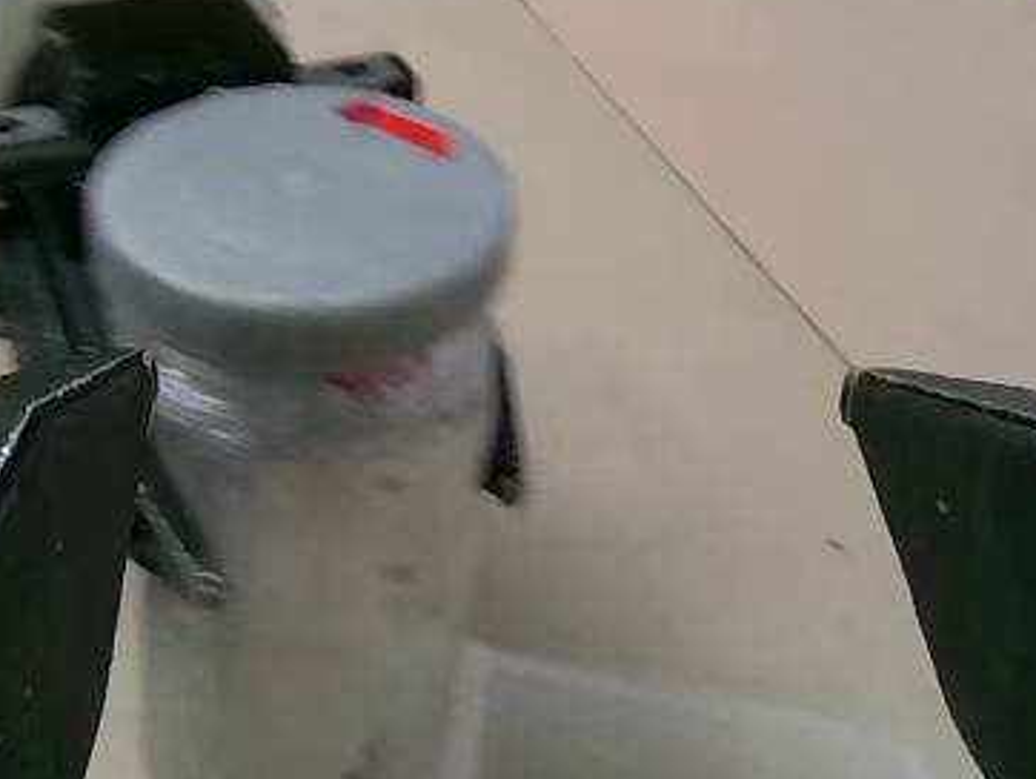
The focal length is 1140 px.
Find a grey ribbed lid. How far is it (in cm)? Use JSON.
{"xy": [281, 230], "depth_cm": 12.8}
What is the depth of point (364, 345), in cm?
12.0
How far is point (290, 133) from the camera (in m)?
0.144
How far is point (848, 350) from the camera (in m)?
0.436
